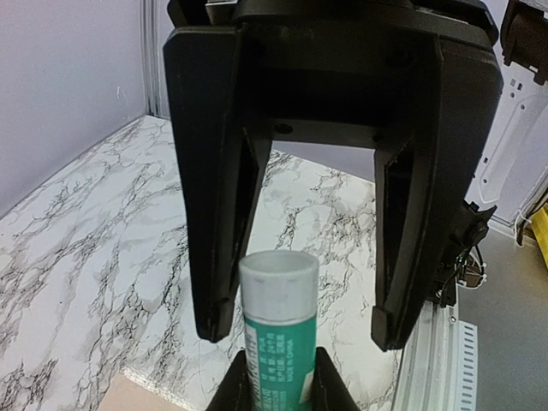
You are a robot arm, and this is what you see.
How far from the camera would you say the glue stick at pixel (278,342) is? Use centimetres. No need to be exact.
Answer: 6cm
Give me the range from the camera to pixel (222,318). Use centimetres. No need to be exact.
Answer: 7cm
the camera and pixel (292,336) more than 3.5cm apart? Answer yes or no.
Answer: yes
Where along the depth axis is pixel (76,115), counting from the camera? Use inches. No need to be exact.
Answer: 20in
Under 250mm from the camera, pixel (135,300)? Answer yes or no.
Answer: no
